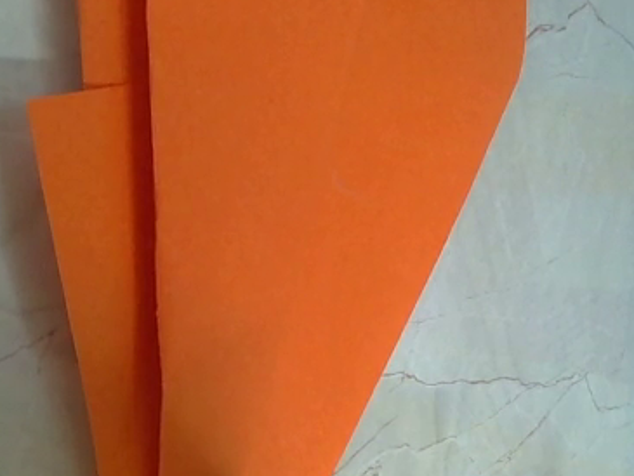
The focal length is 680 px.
[request] Say the depth of point column 195, row 428. I need it in cm.
[reply] roughly 8.4 cm
[request] How far from the camera would you say point column 134, row 410 is, in cm?
[reply] roughly 7.7 cm
[request] distance camera point column 139, row 337
I need it in cm.
[reply] roughly 7.7 cm
[request] Of the two, point column 537, row 410 and point column 351, row 56, which one is farther back?
[reply] point column 537, row 410
[request] How far from the camera would you say point column 151, row 219 is, in cm?
[reply] roughly 7.8 cm
[request] Find the depth of point column 301, row 417. I need it in cm.
[reply] roughly 9.8 cm
[request] I'm wondering how far point column 139, row 337 is from point column 151, row 219. I need it in cm.
[reply] roughly 1.4 cm
